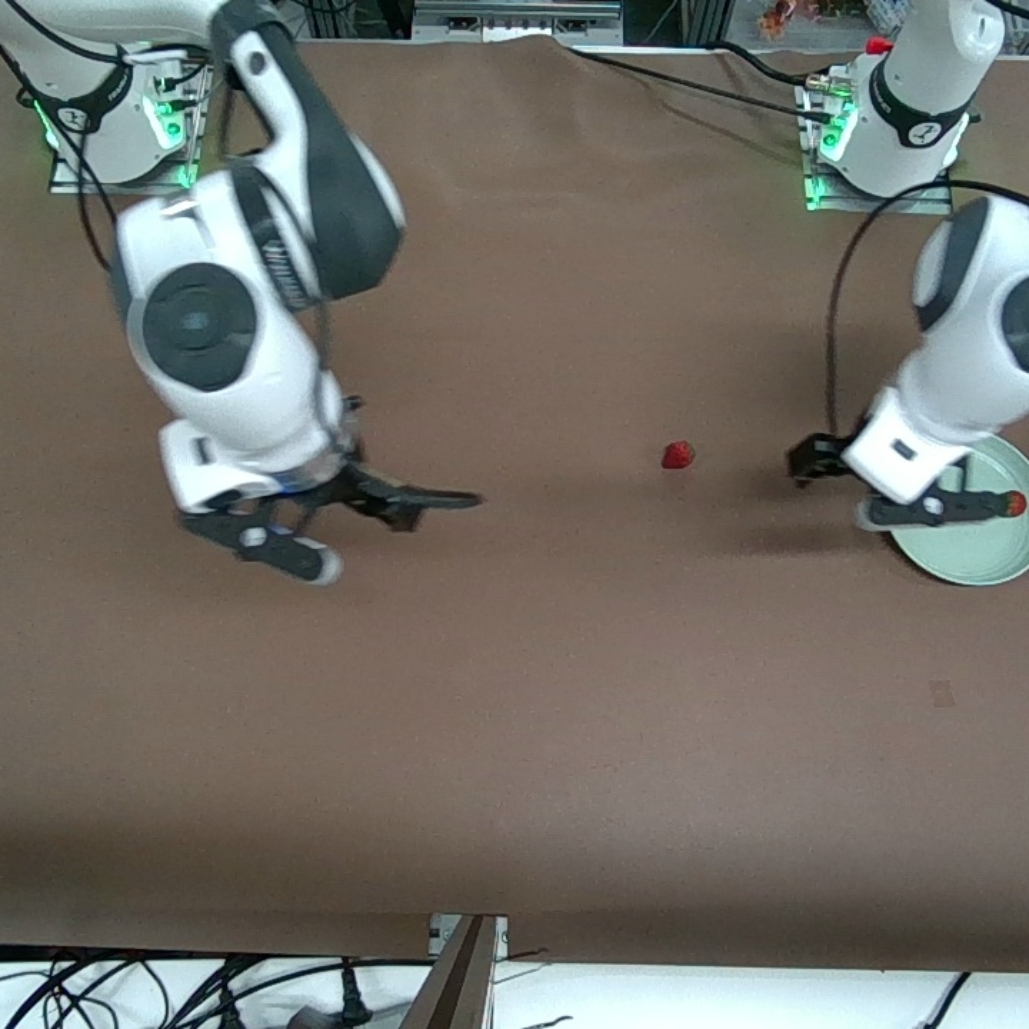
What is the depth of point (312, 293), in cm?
58.9
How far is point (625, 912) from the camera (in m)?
0.968
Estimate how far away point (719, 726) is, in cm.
102.9
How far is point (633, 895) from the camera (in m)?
0.975
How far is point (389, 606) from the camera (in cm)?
107.1
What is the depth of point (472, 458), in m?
1.132
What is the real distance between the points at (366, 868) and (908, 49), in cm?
110.0
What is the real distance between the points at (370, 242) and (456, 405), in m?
0.587
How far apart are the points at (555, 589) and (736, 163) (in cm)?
64.8
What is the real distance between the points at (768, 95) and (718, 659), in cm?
79.2
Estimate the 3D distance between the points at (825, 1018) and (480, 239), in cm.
97.7
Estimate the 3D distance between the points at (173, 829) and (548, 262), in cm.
81.2
